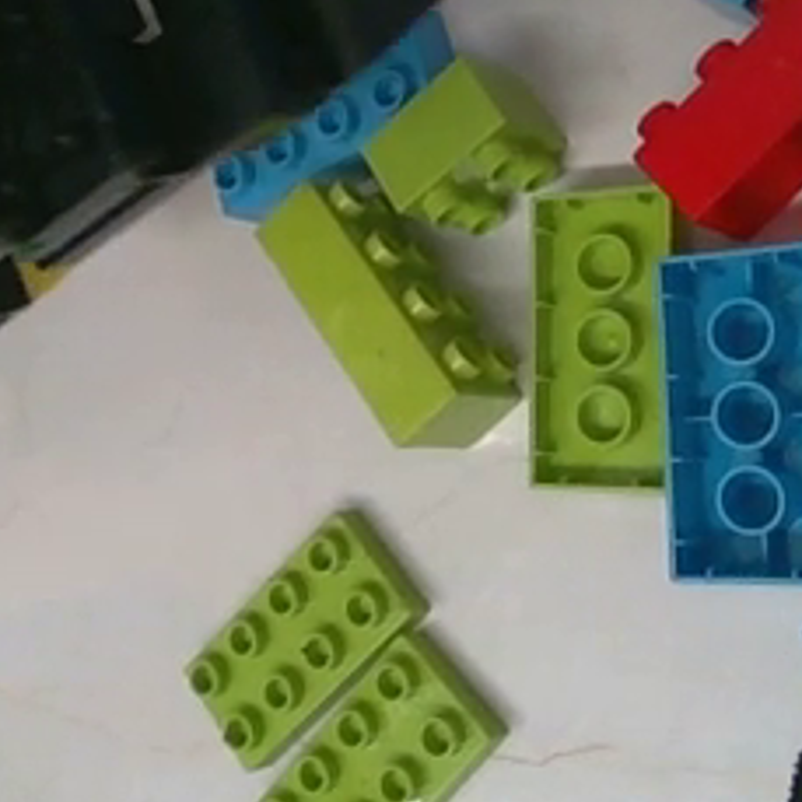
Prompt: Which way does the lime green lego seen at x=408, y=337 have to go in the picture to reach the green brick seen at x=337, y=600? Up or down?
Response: down

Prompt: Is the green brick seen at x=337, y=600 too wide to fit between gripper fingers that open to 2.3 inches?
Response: no

